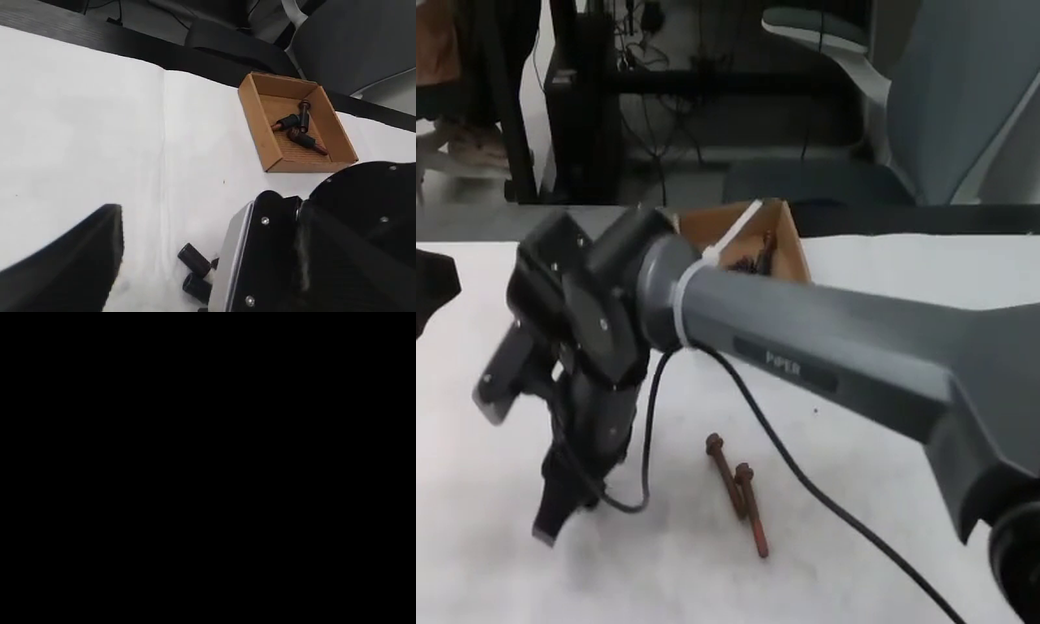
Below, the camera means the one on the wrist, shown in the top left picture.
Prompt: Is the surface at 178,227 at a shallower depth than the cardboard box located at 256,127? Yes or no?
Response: yes

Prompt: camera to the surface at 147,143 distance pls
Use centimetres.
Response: I'd estimate 38.9 centimetres.

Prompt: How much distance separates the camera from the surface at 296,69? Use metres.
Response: About 1.235 metres from the camera.

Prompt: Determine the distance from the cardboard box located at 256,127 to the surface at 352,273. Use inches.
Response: That's roughly 15.0 inches.

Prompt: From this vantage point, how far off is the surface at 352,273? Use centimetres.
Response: Depth: 8.3 centimetres.

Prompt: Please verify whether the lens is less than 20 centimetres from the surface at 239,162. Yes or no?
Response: no

